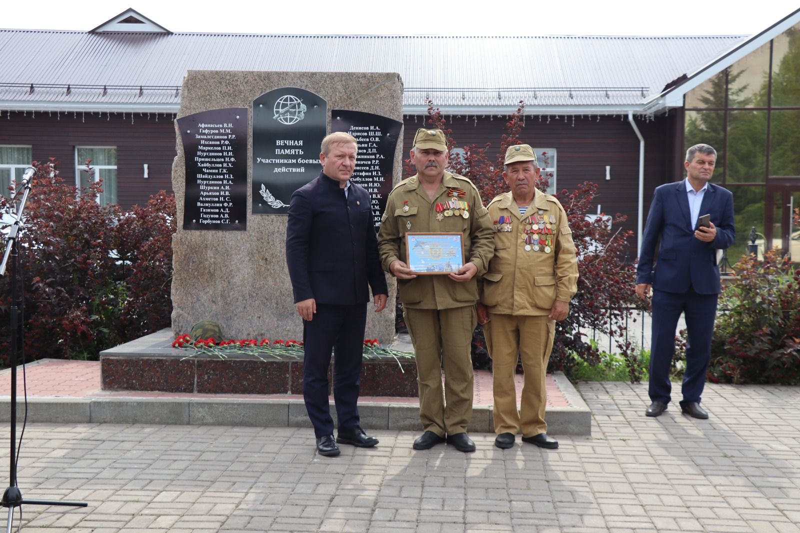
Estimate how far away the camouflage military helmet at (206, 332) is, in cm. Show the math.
Edge pixels: (188, 334), (223, 336)
Real size ≈ 30.0 cm
Apparent size = √((223 − 188)² + (336 − 334)²) = 35 px
Focal length ≈ 740 px
Distance = focal length × real size ÷ apparent size = 740 × 30.0 ÷ 35 = 634.3 cm
